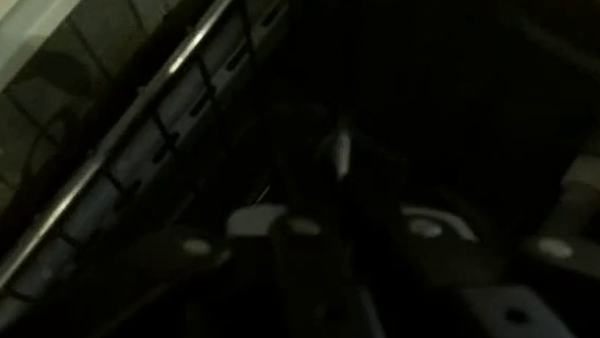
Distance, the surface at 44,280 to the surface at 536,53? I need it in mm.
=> ~185 millimeters
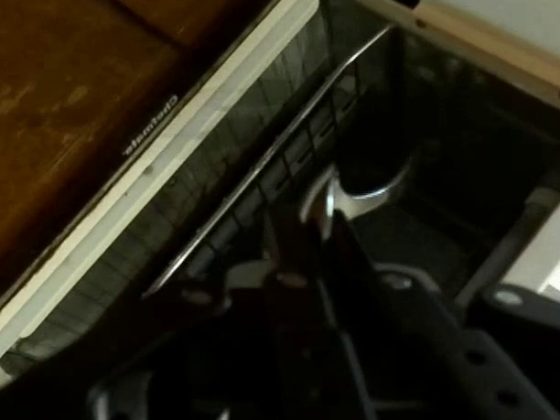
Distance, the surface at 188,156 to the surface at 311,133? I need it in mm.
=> ~102 millimeters
